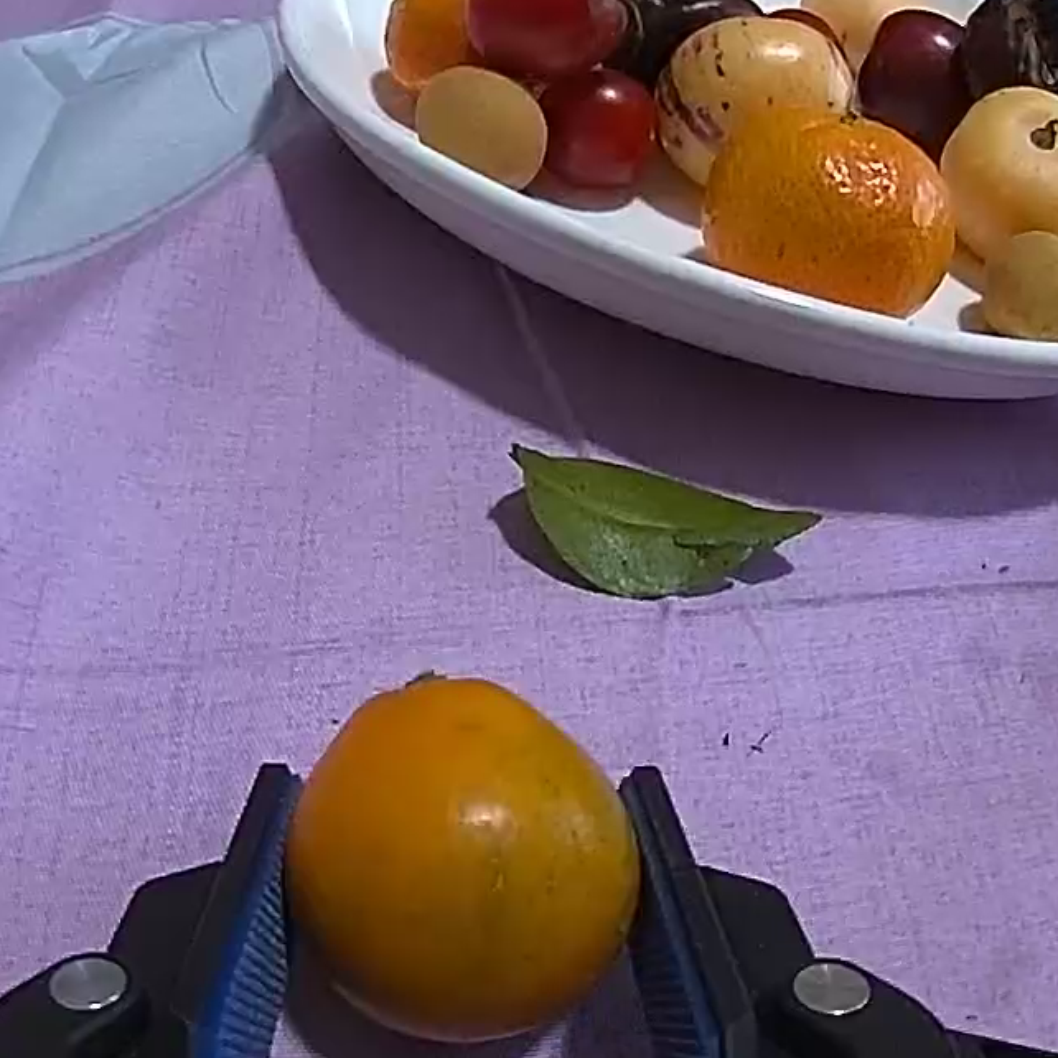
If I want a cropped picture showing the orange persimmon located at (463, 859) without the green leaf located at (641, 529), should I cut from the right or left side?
Right
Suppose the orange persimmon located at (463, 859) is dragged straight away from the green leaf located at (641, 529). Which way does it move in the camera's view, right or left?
Left
